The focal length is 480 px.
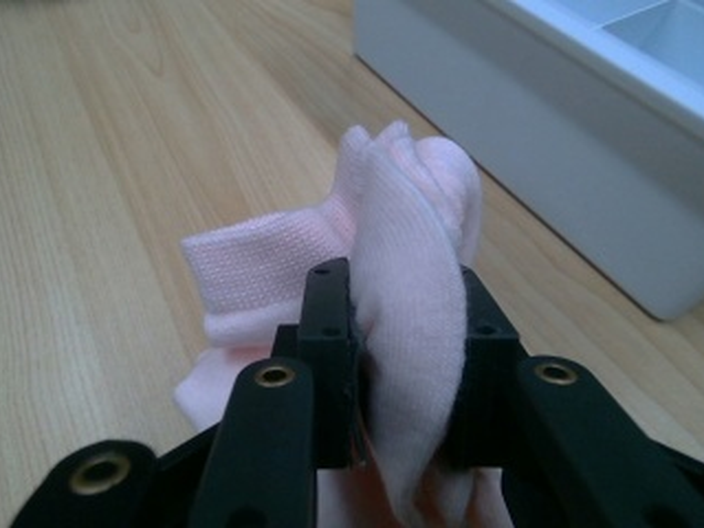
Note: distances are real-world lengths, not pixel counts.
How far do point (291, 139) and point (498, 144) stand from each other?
0.10 m

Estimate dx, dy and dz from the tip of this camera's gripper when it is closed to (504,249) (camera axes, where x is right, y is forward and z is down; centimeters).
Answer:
(5.7, 9.2, -1.3)

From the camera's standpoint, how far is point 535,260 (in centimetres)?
20.2

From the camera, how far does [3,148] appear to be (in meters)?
0.23

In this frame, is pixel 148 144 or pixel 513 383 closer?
pixel 513 383

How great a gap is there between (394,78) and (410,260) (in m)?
0.20

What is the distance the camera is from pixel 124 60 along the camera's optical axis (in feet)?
0.89

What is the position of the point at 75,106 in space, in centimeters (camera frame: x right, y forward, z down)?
(-14.3, 24.6, -8.2)

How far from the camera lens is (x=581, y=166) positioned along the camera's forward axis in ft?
0.59

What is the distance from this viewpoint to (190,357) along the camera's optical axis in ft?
0.56

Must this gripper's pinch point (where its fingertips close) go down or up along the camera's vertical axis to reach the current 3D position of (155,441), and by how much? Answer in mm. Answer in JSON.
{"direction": "down", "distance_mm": 51}

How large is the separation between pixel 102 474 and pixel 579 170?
0.18m

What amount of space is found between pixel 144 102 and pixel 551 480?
259 millimetres

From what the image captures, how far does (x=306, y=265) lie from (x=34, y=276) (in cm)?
13.5

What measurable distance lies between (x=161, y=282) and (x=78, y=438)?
62mm

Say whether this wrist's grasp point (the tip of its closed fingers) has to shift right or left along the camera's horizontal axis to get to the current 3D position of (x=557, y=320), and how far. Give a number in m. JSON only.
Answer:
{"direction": "right", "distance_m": 0.072}

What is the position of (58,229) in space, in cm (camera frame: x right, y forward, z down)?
(-12.4, 20.0, -1.4)

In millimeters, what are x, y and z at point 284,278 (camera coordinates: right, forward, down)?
(-17, 118, 4)

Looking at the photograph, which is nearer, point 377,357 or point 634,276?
point 377,357

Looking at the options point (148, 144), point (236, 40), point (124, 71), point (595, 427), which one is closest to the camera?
point (595, 427)

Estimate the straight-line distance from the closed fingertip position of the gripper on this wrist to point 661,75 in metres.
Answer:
0.10

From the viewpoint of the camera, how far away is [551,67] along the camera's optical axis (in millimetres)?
169

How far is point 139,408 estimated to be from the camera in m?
0.16

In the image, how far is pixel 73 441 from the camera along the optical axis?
5.99 inches

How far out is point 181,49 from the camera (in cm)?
27.8

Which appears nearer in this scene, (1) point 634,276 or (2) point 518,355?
(2) point 518,355

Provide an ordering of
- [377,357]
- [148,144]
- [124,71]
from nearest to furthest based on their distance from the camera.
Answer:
1. [377,357]
2. [148,144]
3. [124,71]
